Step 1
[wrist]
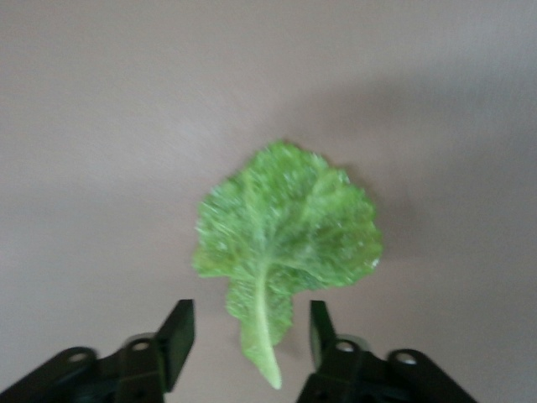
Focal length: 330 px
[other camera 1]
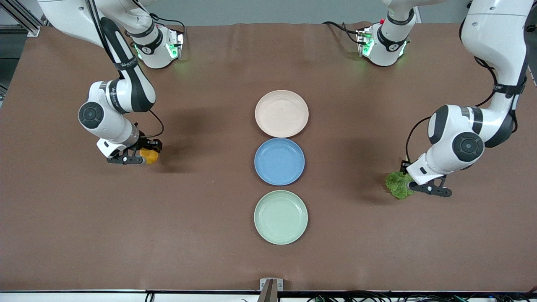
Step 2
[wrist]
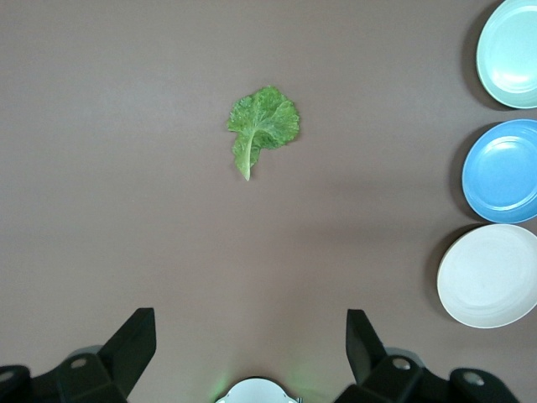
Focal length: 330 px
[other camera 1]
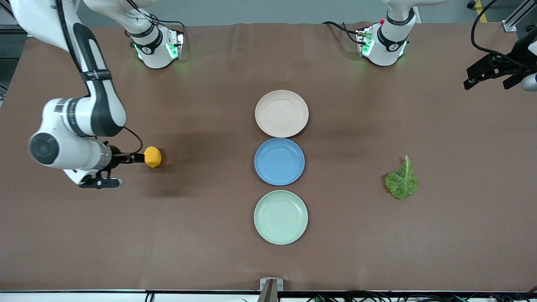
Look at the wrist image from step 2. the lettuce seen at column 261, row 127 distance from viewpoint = 0.594 metres
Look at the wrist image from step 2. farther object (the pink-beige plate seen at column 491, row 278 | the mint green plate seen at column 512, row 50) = the pink-beige plate
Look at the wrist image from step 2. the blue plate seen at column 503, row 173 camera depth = 0.621 metres
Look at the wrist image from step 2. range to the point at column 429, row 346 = 0.710 metres
